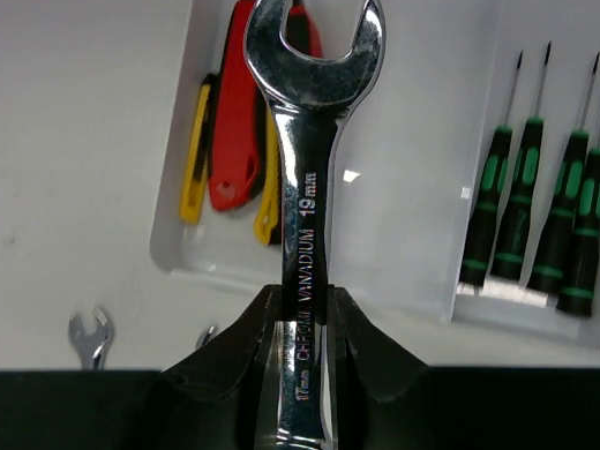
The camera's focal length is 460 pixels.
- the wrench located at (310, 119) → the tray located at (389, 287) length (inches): 7
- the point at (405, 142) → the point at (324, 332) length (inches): 7
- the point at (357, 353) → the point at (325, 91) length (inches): 3
